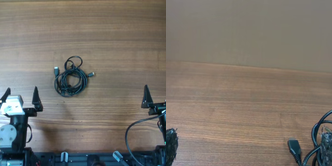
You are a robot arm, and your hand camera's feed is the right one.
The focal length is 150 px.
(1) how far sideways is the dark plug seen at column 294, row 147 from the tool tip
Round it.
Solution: My estimate is 8 cm right.
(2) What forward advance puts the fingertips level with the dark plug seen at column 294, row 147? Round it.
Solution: Roughly 13 cm ahead of the tips.
